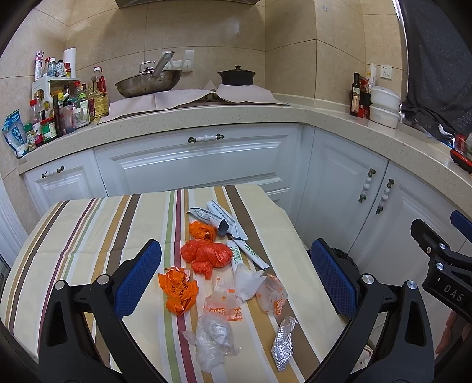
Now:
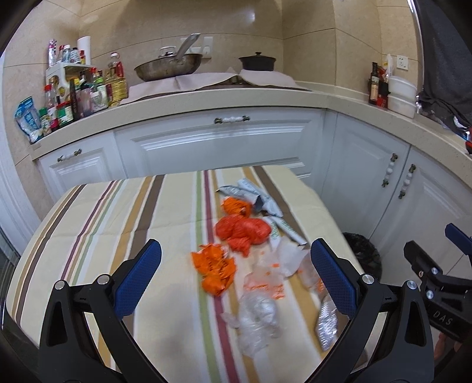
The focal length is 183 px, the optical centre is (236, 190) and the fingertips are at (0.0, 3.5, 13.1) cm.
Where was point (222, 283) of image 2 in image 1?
[182, 305]
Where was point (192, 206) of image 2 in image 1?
[163, 228]
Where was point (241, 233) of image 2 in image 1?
[203, 257]
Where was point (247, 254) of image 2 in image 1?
[209, 277]
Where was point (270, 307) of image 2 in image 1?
[222, 329]
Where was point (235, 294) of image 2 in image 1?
[196, 314]
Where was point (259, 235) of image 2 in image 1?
[219, 260]
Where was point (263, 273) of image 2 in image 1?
[219, 297]
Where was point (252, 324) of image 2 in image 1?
[207, 343]
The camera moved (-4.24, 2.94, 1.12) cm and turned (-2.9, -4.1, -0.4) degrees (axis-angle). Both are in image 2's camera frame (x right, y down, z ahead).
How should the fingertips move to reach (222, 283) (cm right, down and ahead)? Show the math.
In image 1: (182, 305)
Lens distortion: too large to triangulate
Depth: about 21.1 cm
Right of the camera: about -1.8 cm
Down from the camera: about 11.9 cm
Offset = (right, down, depth) - fingertips = (-1.8, 11.9, 21.1) - (0.0, 3.5, 13.1) = (-1.8, 8.4, 8.0) cm
Between the fingers? no
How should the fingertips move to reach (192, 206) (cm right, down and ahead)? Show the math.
In image 1: (163, 228)
Lens distortion: too large to triangulate
Depth: about 37.8 cm
Right of the camera: about -9.4 cm
Down from the camera: about 3.4 cm
Offset = (right, down, depth) - fingertips = (-9.4, 3.4, 37.8) - (0.0, 3.5, 13.1) = (-9.4, -0.1, 24.7) cm
Between the fingers? no
